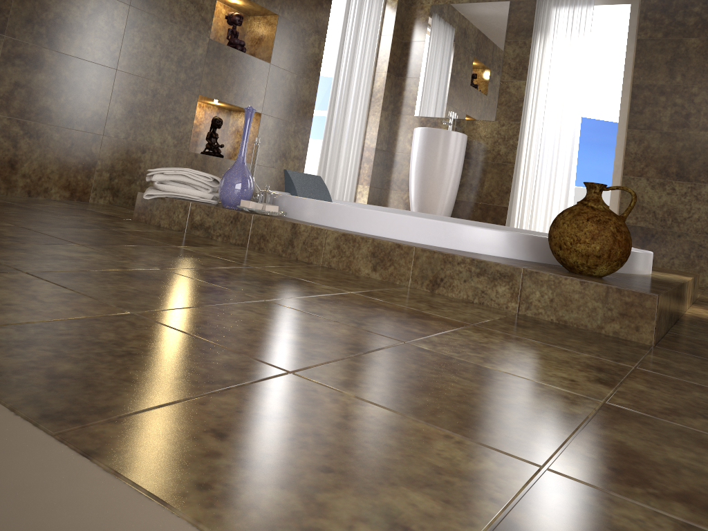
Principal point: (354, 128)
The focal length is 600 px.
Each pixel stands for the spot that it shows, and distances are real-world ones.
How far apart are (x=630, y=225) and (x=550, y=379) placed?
3.88 metres

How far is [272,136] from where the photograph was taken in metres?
4.28

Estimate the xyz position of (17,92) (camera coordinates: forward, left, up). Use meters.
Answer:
(2.76, 1.55, 0.17)

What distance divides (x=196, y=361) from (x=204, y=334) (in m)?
0.14

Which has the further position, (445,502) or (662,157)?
(662,157)

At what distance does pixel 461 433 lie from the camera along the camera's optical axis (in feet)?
2.20

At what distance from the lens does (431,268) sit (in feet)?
5.86

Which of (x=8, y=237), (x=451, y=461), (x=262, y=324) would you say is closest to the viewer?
(x=451, y=461)

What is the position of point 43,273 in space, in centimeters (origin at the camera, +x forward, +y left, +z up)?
(118, 61, -29)

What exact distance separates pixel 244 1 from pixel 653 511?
383cm

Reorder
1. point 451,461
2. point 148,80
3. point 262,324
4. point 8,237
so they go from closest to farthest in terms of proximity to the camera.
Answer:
point 451,461 → point 262,324 → point 8,237 → point 148,80

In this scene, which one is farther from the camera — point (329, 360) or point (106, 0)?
point (106, 0)

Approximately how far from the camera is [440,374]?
0.90 meters

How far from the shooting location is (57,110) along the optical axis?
9.60ft

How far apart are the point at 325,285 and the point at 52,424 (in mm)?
1083

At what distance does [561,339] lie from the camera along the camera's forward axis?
4.39 ft

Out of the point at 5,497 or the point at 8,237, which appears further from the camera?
the point at 8,237

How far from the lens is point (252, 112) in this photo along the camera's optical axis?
2.39 meters

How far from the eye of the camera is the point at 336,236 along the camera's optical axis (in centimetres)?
198

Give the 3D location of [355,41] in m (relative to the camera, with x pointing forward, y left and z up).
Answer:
(5.00, -0.01, 0.73)

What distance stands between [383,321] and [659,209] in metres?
3.79

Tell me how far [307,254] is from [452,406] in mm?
1305

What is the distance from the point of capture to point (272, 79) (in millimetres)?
4236
